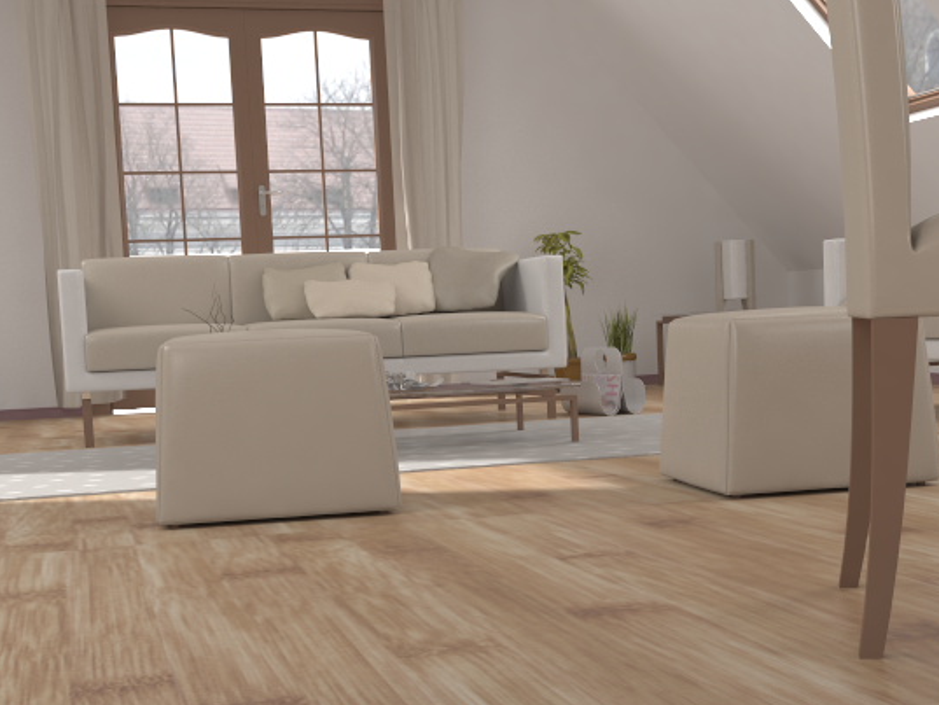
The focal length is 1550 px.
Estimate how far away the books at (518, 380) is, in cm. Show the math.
Opposite edges: (466, 382), (559, 386)
Real size: about 30.8 cm
Size in the image = sqrt((559 - 466)^2 + (386 - 382)^2) = 93 px
Depth = focal length * real size / size in the image = 1550 * 30.8 / 93 = 513.3 cm
